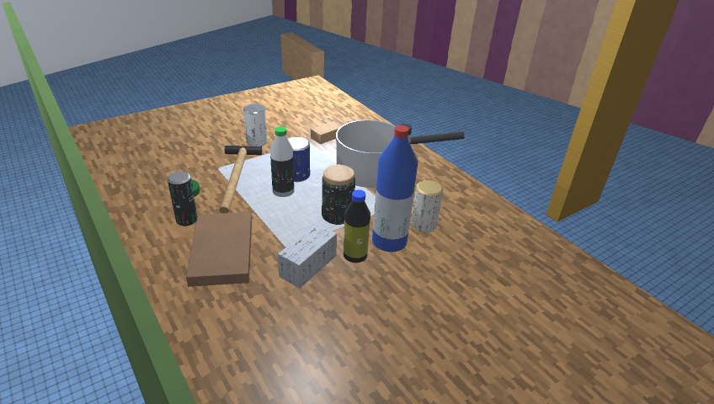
Seen from the camera, the bottle near [282, 164] lies at a depth of 1.3 m.
The camera is separated from the box near [324, 132] by 1.6 m.
The hammer near [236, 172] is more remote from the camera than the spot at pixel [224, 232] by 0.2 m.
The estimated depth of the spot at pixel [246, 110] from the camera is 1.5 m.
The can near [427, 205] sits 1.2 m from the camera.
The depth of the spot at pixel [69, 232] is 2.2 m.
Between the spot at pixel [113, 384] and the spot at pixel [583, 217], the nearer to the camera turns out to be the spot at pixel [113, 384].
In camera coordinates, the spot at pixel [416, 220] has a depth of 1.3 m.
